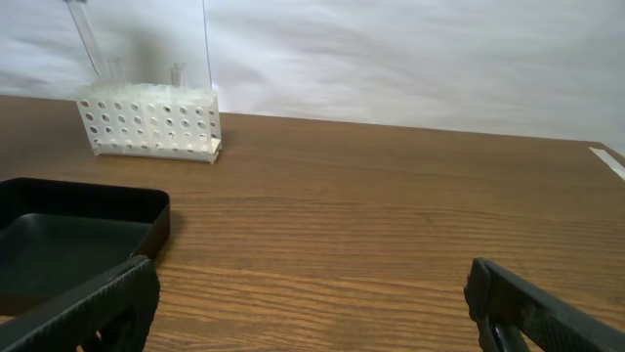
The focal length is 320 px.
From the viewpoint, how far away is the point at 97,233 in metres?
0.334

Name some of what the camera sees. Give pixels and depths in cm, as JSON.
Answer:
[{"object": "plain white backdrop", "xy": [411, 59], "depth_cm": 56.5}]

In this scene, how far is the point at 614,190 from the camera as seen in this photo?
485 mm

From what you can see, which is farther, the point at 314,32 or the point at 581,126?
the point at 581,126

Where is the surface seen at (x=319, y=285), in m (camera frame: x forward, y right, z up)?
(0.302, 0.008, -0.100)

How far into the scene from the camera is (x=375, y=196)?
16.94 inches

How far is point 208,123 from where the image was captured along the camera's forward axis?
43.7 cm

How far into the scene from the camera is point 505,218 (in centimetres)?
40.6

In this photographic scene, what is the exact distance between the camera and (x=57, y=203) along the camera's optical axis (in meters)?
0.346

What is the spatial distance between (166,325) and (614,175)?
2.245ft

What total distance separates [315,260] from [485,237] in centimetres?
20.7

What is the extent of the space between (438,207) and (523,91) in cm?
34.5

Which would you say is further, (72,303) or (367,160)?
(367,160)

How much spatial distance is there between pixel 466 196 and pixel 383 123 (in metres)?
0.242

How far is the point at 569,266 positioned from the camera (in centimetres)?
34.2

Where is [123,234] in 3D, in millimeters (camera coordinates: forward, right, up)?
(336, -198, -58)

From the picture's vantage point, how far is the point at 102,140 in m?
0.461

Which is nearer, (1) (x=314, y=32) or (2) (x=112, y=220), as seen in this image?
(2) (x=112, y=220)
